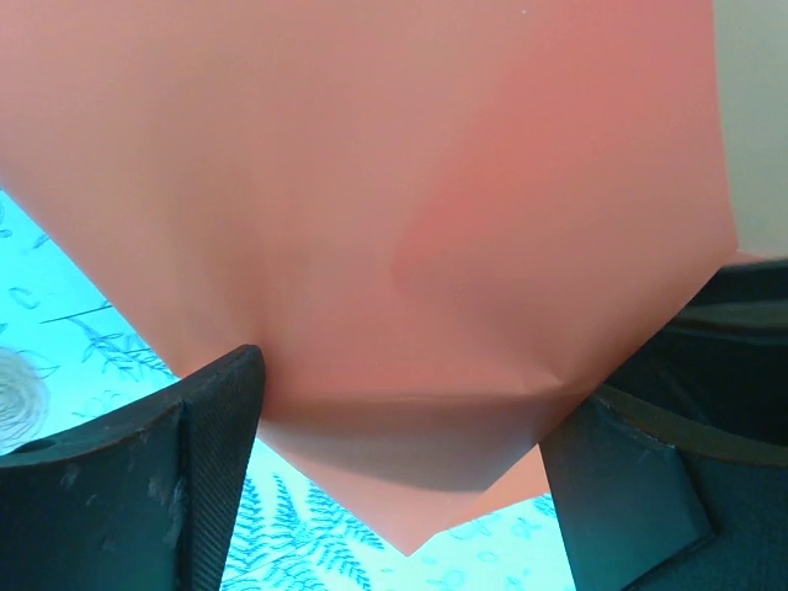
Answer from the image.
The TCP must translate sideways to align with the paper located at (450, 203), by 1.7 cm right.
The distance from the camera to the paper located at (450, 203) is 14.5 cm.
Relative to my fingers, the fern-print cloth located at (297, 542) is on my left.
Relative to the camera, the fern-print cloth sits at a depth of 20.3 cm.
